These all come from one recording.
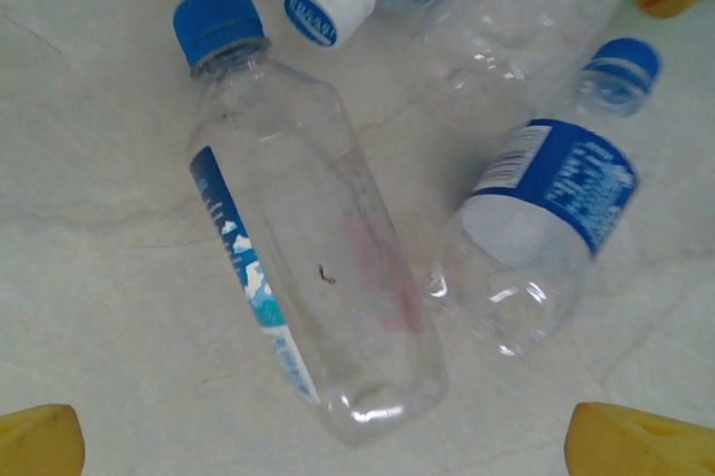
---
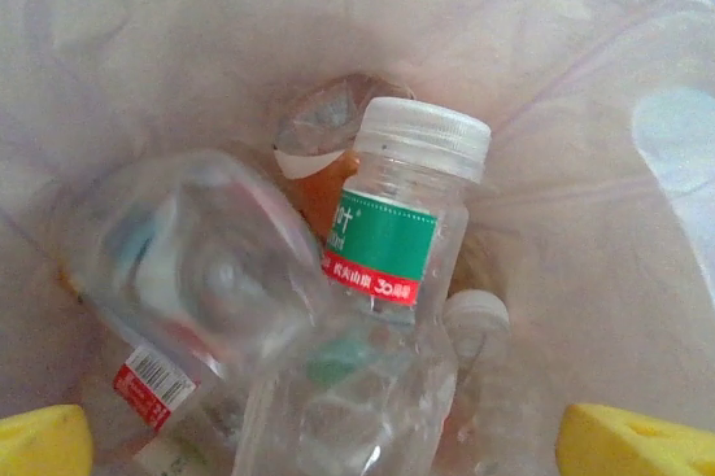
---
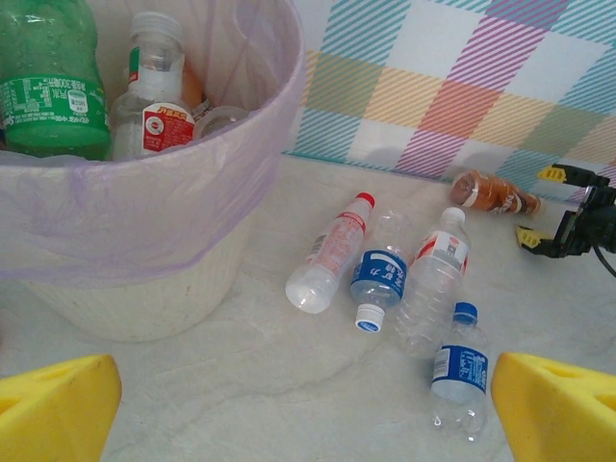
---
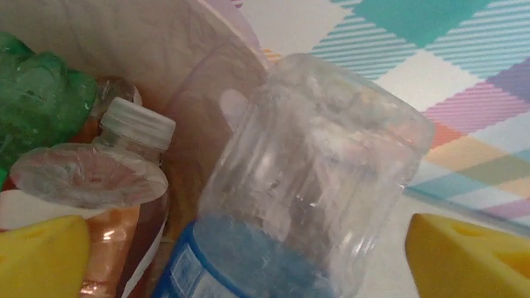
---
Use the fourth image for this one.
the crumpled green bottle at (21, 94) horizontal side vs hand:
left
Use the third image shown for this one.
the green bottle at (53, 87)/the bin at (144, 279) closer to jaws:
the bin
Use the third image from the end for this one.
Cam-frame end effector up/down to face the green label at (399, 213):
up
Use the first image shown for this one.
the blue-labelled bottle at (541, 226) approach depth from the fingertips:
0.103 m
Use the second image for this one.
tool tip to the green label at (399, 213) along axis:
0.068 m
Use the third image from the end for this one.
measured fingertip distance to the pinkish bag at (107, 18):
0.133 m
